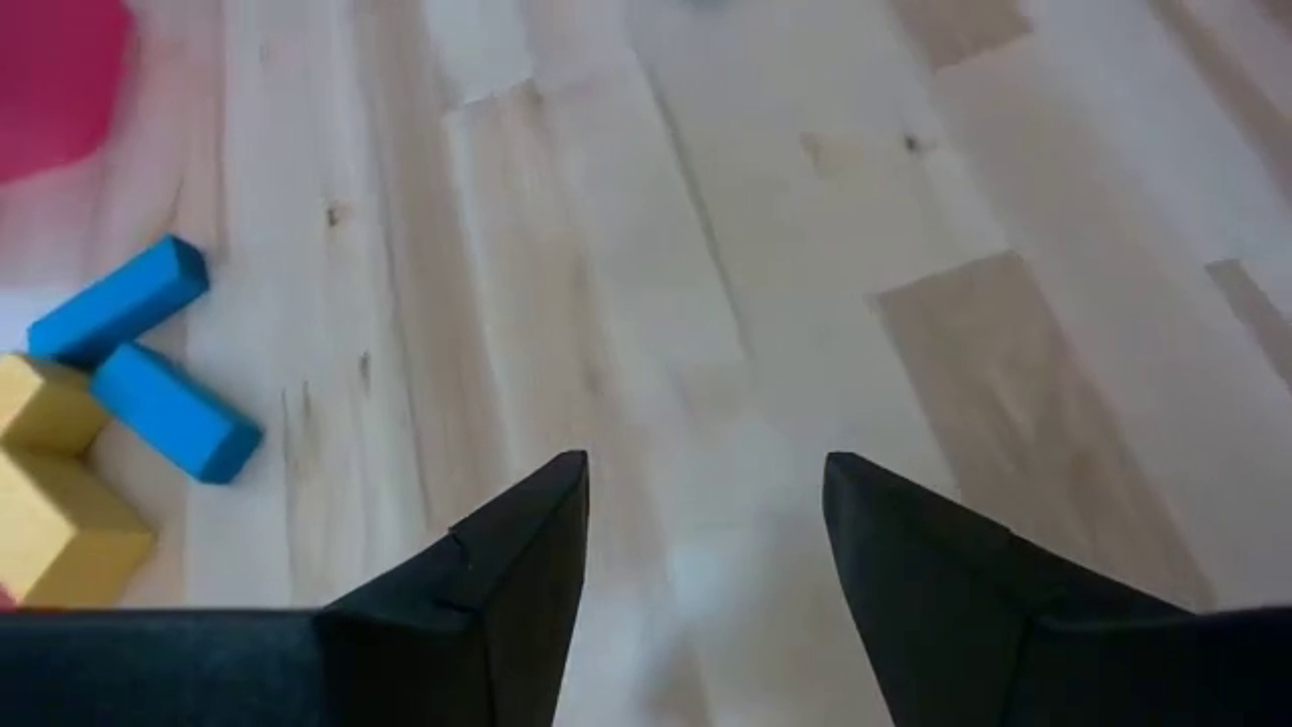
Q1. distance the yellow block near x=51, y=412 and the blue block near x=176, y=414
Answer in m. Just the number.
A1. 0.055

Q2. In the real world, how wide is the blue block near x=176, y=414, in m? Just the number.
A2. 0.026

